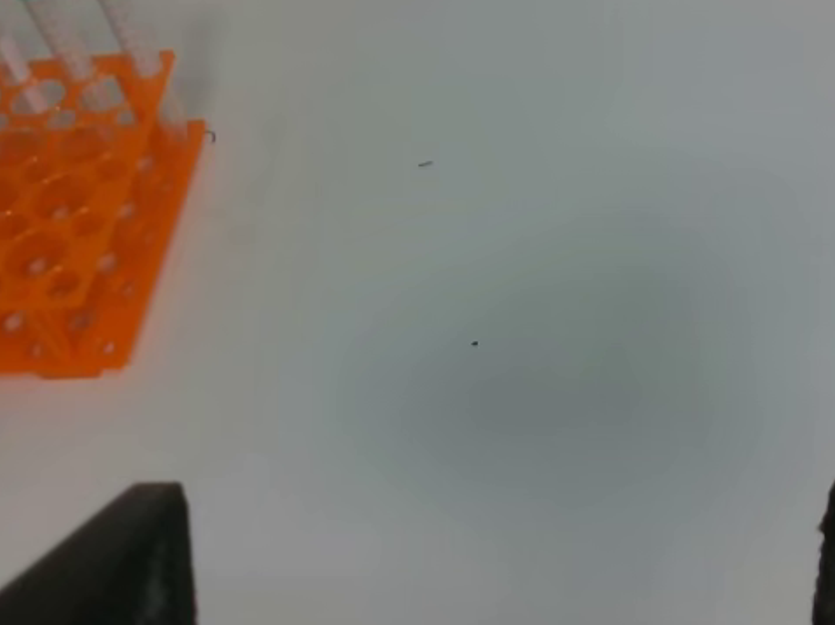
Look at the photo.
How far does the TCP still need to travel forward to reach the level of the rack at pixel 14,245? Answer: approx. 0.343 m
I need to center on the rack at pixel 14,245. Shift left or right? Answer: left
